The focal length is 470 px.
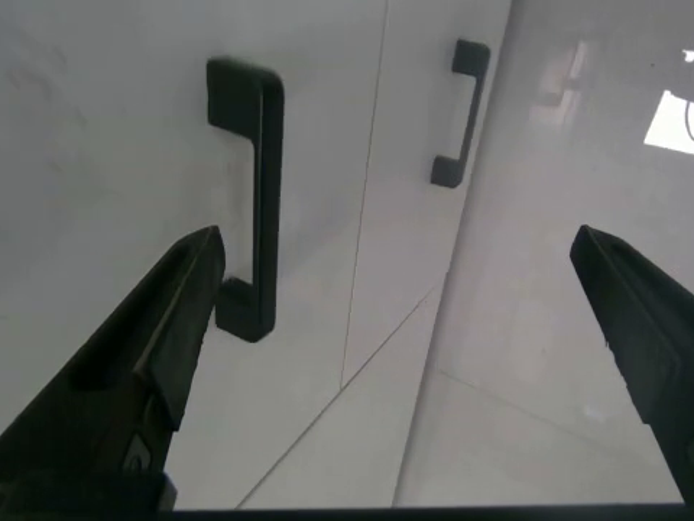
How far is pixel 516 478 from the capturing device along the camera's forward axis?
73.2cm

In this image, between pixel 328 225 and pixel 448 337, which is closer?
pixel 328 225

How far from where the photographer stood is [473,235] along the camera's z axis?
622mm

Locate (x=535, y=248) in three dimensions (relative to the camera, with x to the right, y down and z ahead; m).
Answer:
(0.233, -0.015, 0.583)

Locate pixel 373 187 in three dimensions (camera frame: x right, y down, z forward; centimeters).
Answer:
(1.8, -4.9, 32.2)

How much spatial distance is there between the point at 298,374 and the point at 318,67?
198 mm

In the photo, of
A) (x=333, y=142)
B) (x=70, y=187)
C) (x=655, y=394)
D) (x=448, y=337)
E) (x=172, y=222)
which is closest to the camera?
(x=655, y=394)

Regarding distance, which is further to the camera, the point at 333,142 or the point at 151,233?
the point at 333,142

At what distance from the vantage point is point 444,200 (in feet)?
1.492

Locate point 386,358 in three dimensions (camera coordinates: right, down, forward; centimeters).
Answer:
(4.0, 9.8, 47.8)

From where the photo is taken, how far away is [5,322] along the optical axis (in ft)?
0.493

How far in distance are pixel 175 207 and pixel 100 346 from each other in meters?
0.112

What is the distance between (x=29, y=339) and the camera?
0.159m

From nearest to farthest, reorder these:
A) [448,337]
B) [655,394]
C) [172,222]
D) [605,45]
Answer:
[655,394], [172,222], [605,45], [448,337]

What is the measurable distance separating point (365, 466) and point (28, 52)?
523 mm

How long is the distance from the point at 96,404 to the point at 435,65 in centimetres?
31.9

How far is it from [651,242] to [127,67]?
538 mm

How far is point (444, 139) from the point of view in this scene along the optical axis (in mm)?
398

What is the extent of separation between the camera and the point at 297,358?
1.046ft

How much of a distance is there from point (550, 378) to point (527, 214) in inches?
9.12

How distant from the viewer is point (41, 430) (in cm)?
7.5

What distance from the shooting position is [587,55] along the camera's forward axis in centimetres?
48.1

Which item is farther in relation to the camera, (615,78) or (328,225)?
(615,78)
